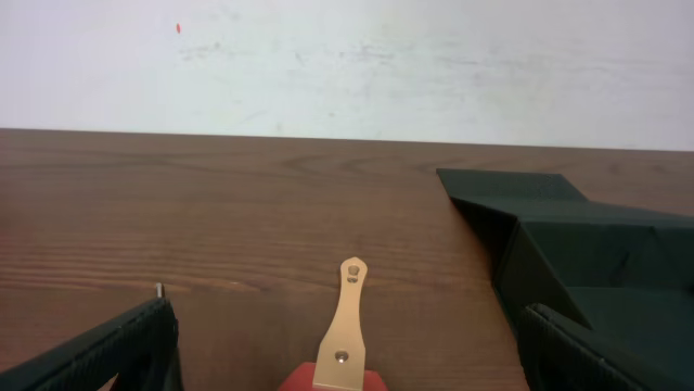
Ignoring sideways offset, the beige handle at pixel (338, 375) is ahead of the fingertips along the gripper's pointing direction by 0.089 m.
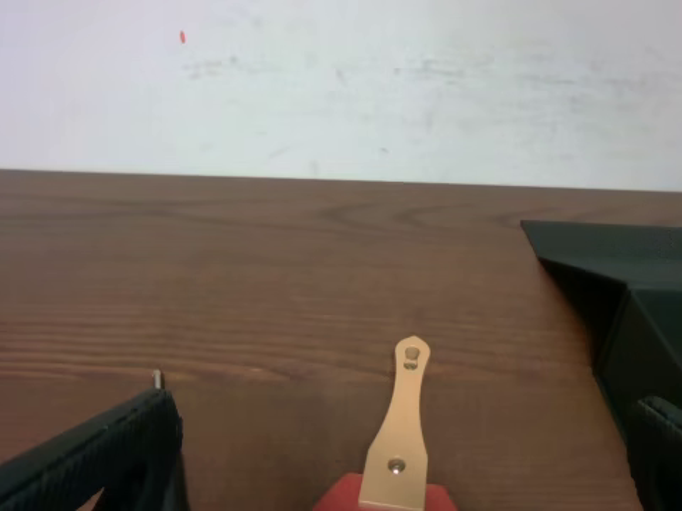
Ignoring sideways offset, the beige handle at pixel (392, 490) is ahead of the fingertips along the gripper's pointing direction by 0.089 m.
